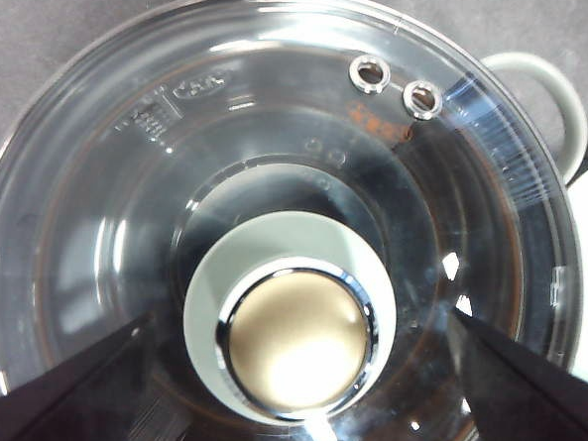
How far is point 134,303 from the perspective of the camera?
0.25 m

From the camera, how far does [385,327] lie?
15.0cm

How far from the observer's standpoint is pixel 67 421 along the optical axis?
0.09 meters

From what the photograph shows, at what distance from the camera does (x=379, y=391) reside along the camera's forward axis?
0.27 meters

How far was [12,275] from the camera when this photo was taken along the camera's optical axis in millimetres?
182

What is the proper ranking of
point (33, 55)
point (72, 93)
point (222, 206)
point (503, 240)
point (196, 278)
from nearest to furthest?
point (196, 278), point (72, 93), point (503, 240), point (222, 206), point (33, 55)

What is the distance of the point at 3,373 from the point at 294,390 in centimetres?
12.5

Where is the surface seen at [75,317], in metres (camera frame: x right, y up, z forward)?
(-0.100, -0.044, 0.210)

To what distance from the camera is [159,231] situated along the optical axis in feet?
0.84

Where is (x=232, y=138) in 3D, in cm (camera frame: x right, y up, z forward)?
(-3.3, 4.4, 24.3)

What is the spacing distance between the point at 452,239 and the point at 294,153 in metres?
0.10

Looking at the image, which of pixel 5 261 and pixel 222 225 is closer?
pixel 5 261

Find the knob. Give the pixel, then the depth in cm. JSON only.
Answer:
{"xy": [297, 339], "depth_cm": 12.4}

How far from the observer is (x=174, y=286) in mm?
270

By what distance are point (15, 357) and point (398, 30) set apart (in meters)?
0.20

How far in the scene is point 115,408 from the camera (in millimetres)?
102

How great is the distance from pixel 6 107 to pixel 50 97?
0.17 m

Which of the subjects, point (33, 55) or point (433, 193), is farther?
point (33, 55)
